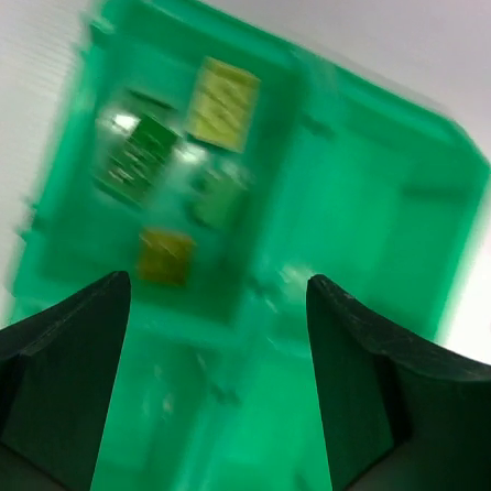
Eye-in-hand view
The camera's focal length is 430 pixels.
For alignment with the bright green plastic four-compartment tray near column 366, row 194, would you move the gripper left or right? Right!
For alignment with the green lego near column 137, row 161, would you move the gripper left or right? Left!
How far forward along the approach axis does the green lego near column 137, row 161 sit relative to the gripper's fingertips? 10.8 cm from the fingertips.
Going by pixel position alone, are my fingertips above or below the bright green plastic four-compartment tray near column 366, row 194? In the image, the fingertips are below the bright green plastic four-compartment tray near column 366, row 194.
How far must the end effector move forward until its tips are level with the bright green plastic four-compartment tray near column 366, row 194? The bright green plastic four-compartment tray near column 366, row 194: 14.3 cm.
